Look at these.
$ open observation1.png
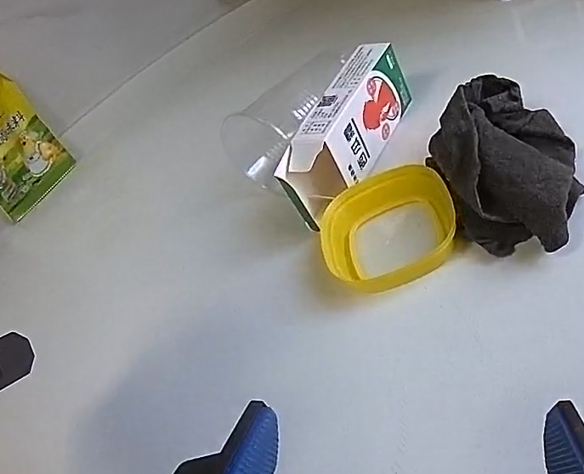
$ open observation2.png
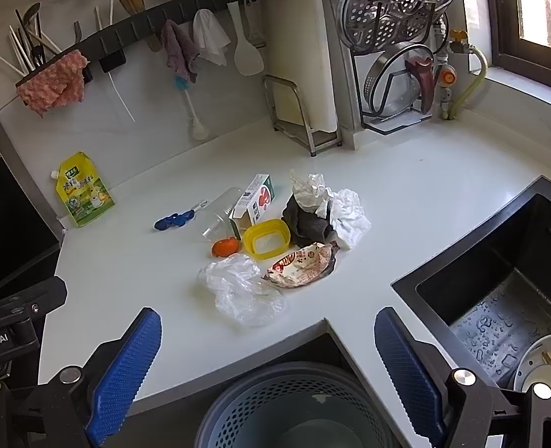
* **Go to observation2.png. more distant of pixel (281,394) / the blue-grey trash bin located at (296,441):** The blue-grey trash bin located at (296,441)
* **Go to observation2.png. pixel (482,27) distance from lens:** 0.547 metres
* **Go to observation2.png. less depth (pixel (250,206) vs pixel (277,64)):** Pixel (250,206)
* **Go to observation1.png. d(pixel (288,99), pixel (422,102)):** 0.095 metres
